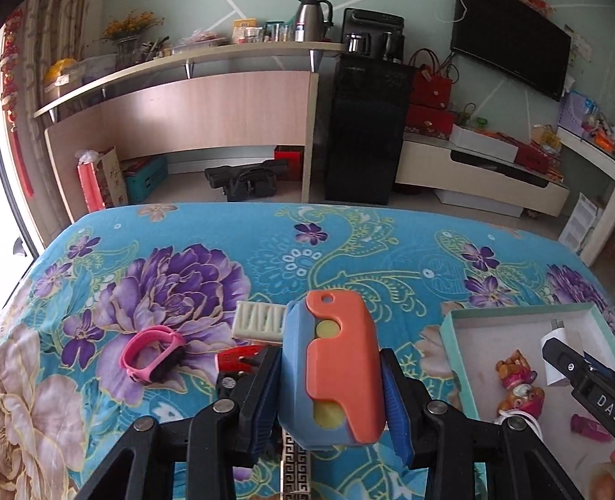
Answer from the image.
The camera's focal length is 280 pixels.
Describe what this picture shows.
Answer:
Black gripper jaws are around a blue and orange object above a bright floral cloth with small items and a tray on it, in a room with shelves and a wall-mounted screen.
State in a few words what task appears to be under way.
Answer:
Picking up or moving small objects
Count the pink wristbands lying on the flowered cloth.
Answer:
There is one pink wristband on the cloth.
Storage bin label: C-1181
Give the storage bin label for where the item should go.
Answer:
C-1181
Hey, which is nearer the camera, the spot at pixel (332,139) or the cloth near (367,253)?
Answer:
Comparing the spot at pixel (332,139) with the cloth near (367,253), the nearer to the camera is the cloth near (367,253).
